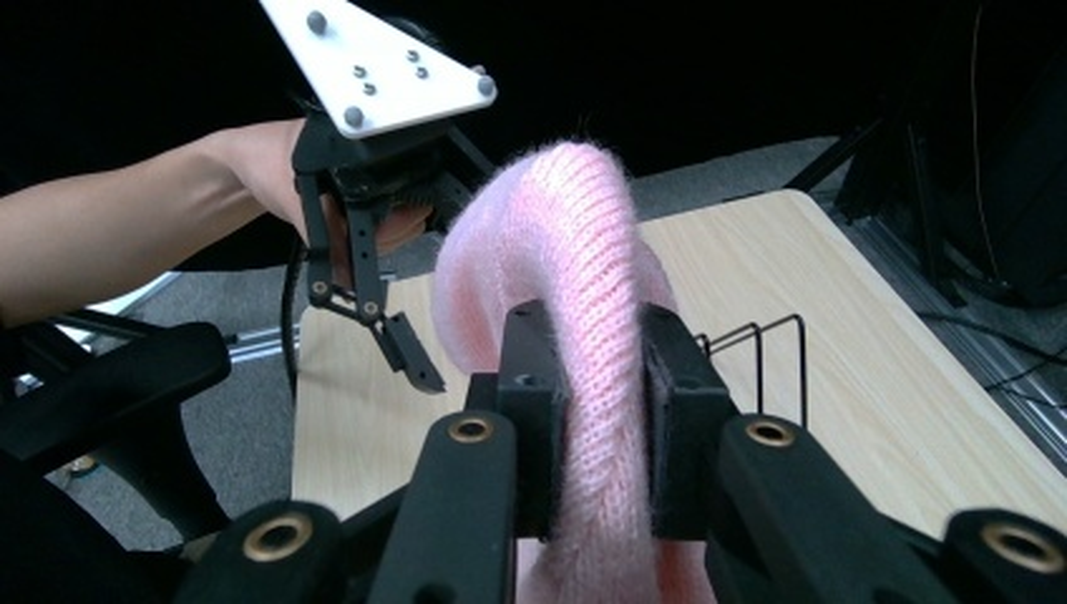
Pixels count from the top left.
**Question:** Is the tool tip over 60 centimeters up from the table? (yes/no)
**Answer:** no

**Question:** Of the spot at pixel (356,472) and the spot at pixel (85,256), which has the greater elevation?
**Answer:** spot at pixel (85,256)

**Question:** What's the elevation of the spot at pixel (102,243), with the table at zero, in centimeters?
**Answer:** 21.6

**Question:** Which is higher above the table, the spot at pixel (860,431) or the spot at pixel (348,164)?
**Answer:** spot at pixel (348,164)

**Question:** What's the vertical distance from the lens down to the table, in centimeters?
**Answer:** 44.4

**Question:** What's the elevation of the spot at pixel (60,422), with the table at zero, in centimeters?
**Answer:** 4.9

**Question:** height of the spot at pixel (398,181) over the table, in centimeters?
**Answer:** 29.7

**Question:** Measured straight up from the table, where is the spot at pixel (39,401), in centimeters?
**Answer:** 5.1

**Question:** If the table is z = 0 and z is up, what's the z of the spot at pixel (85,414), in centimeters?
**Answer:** 5.0

